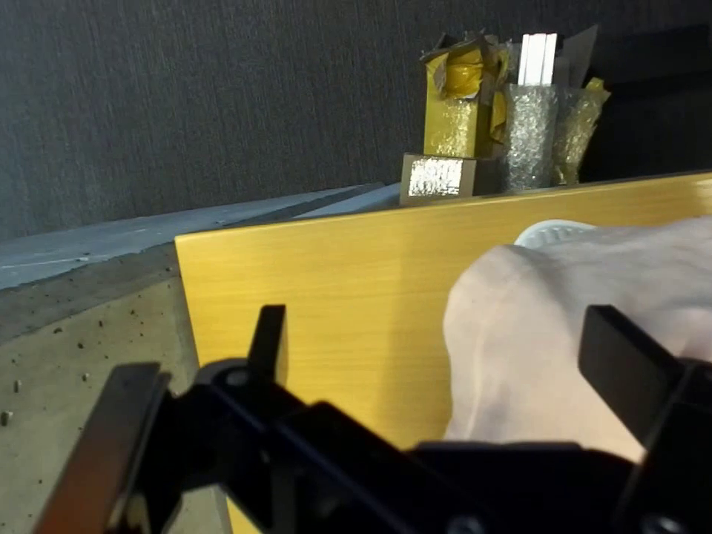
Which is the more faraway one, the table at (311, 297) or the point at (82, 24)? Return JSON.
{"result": "point at (82, 24)"}
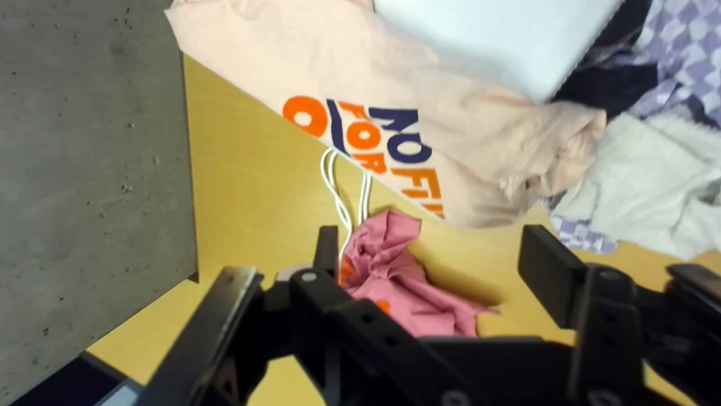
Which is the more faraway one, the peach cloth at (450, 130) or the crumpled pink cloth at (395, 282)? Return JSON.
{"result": "crumpled pink cloth"}
